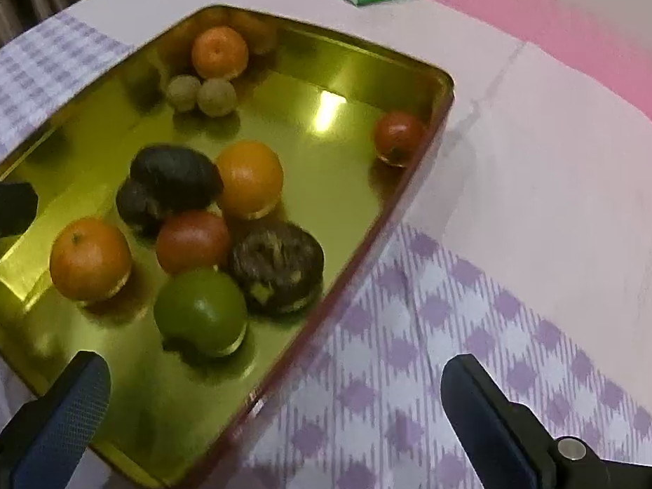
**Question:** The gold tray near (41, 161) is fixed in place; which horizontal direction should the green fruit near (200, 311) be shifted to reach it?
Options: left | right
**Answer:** left

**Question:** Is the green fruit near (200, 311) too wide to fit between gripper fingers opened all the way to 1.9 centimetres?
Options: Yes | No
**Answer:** Yes

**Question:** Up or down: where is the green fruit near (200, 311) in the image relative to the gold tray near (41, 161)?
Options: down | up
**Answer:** down

